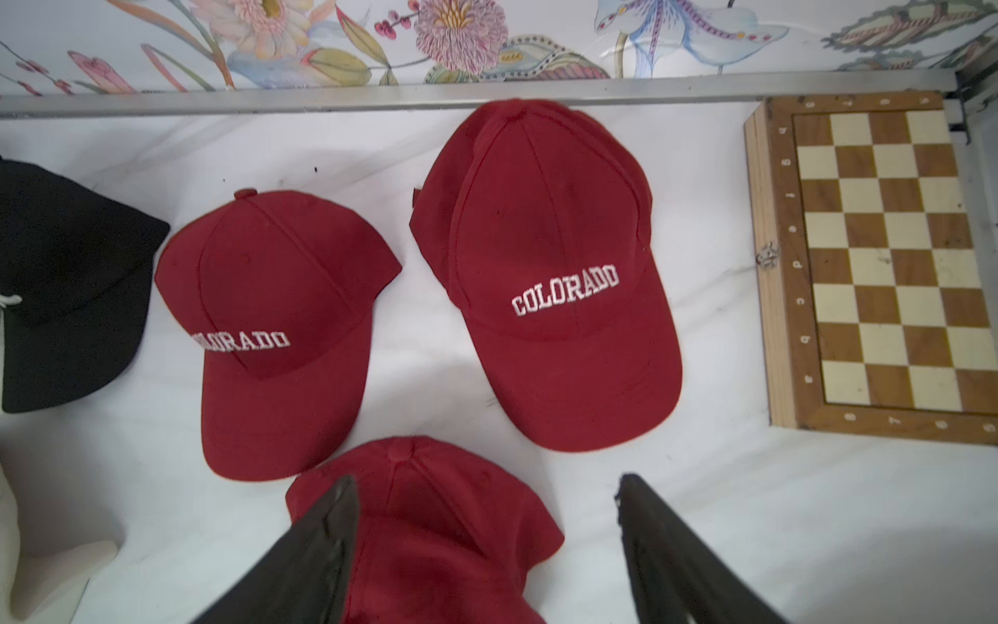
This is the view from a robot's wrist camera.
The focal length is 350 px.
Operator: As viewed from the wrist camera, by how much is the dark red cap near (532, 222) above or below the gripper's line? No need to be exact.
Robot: up by 0.03 m
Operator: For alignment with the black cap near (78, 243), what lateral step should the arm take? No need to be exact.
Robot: left by 0.37 m
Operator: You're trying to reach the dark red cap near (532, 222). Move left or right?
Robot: right
